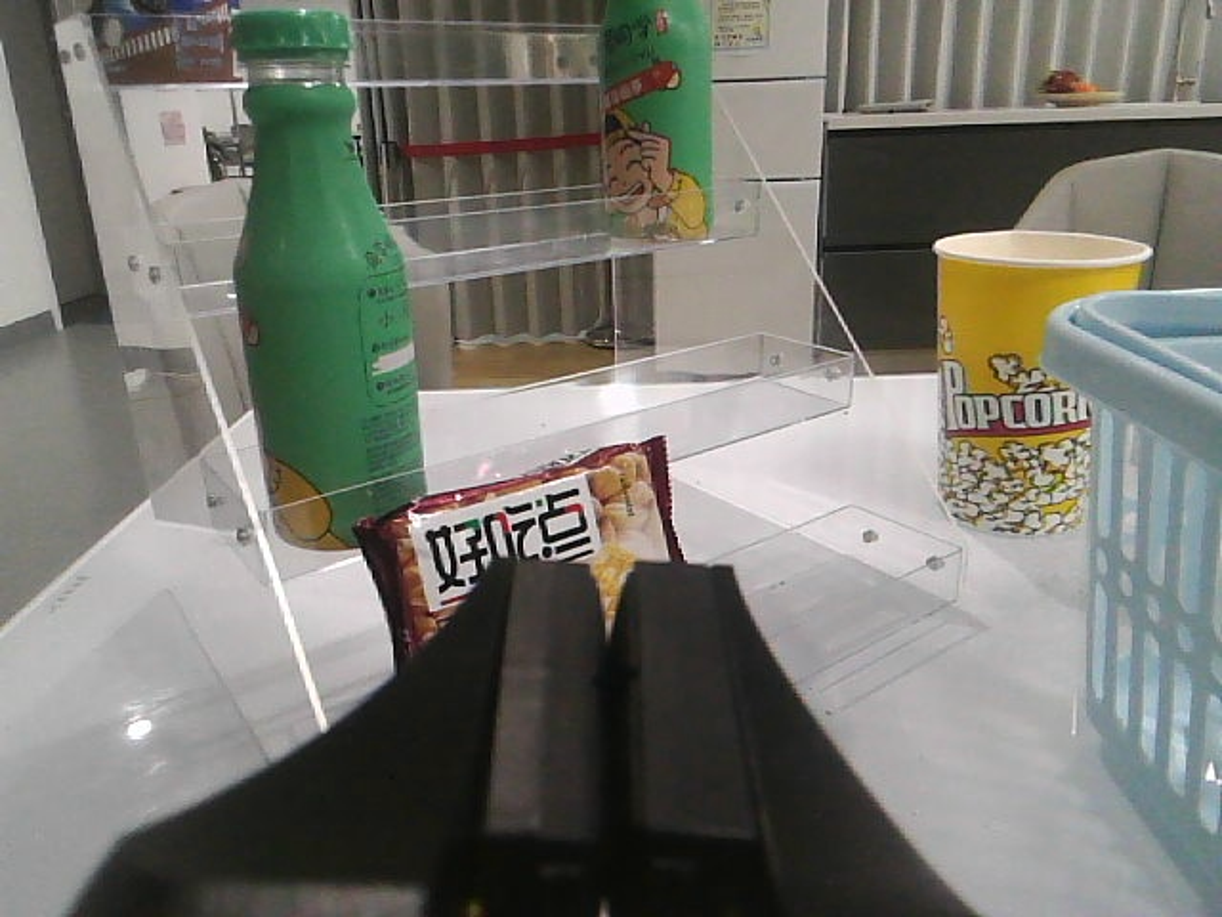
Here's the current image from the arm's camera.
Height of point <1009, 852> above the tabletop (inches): 0.0
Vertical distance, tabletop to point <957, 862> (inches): 0.0
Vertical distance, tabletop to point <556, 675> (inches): 8.6
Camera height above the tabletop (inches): 10.6
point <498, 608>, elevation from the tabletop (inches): 8.6
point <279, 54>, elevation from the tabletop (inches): 11.4
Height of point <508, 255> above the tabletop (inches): 7.8
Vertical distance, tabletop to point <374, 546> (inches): 4.6
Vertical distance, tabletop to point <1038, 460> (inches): 2.2
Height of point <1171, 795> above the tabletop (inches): 1.0
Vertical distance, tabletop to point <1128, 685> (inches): 2.0
